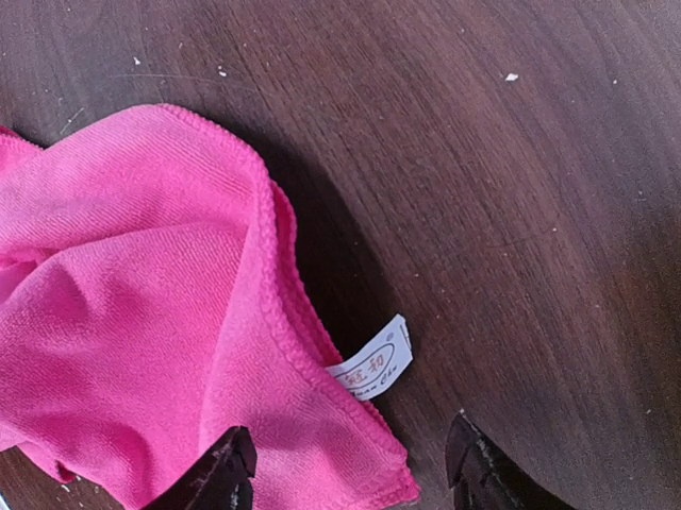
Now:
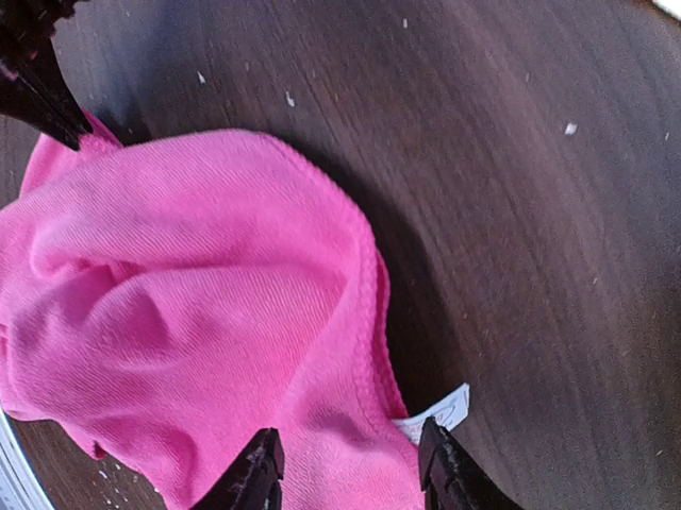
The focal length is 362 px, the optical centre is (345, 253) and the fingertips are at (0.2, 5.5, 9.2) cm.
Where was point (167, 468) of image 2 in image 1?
[120, 471]
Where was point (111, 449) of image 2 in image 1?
[59, 454]
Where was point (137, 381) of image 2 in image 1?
[66, 368]
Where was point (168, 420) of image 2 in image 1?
[110, 416]
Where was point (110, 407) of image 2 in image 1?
[42, 400]
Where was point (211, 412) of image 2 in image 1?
[152, 402]
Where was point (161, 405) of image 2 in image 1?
[98, 399]
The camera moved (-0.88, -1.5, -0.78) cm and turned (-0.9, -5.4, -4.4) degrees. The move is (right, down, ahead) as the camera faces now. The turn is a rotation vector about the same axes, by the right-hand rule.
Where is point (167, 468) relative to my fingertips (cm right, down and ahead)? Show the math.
Same point in image 1: (120, 471)
Lens distortion: large, but it has little effect on this depth
Corrected for the turn = (120, 471) rotated by (0.9, 5.4, 4.4) degrees = (152, 437)
Parallax in y = 437 - 468 = -31 px
Pixels from centre = 437 - 253 = 184 px
Depth = (focal length * move down - pixels from centre * move ahead) / parallax = (362 * (-1.5) - 184 * (-0.78)) / (-31) = (-543 - (-143.52)) / (-31) = -399.48 / (-31) = 12.9 cm
Right of the camera ≈ -8.0 cm
Down from the camera ≈ 9.7 cm
From the fingertips = (right, down, depth) - fingertips = (-8.0, 9.7, 12.9) - (0.2, 5.5, 9.2) = (-8.2, 4.2, 3.7) cm
Would the fingertips close on that exact spot? no
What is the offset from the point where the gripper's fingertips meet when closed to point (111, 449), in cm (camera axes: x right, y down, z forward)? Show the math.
Same point in image 1: (59, 454)
Lens distortion: large, but it has little effect on this depth
Corrected for the turn = (59, 454) rotated by (0.9, 5.4, 4.4) degrees = (100, 414)
Parallax in y = 414 - 449 = -35 px
Pixels from centre = 414 - 253 = 161 px
Depth = (focal length * move down - pixels from centre * move ahead) / parallax = (362 * (-1.5) - 161 * (-0.78)) / (-35) = (-543 - (-125.58)) / (-35) = -417.42 / (-35) = 11.9 cm
Right of the camera ≈ -10.3 cm
Down from the camera ≈ 8.7 cm
From the fingertips = (right, down, depth) - fingertips = (-10.3, 8.7, 11.9) - (0.2, 5.5, 9.2) = (-10.5, 3.2, 2.7) cm
Would the fingertips close on that exact spot? no
